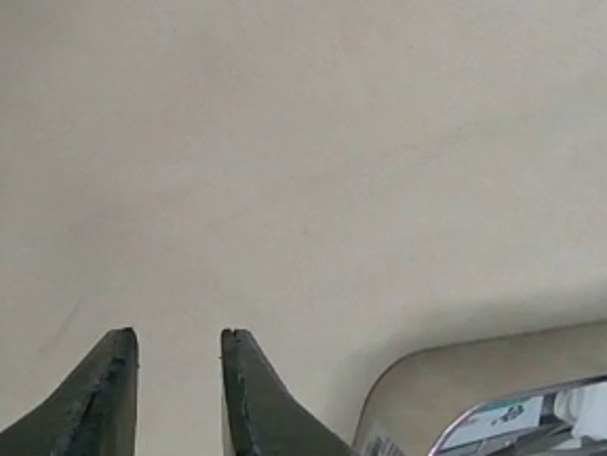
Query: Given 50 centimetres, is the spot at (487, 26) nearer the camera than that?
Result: yes
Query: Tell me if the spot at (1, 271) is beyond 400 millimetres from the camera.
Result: no
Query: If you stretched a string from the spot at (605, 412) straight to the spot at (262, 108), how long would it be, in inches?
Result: approx. 10.9 inches
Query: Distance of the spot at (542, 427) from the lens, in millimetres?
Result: approx. 417 millimetres
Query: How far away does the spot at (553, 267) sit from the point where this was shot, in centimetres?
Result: approx. 37.5 centimetres
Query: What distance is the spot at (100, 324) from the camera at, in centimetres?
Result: approx. 26.0 centimetres
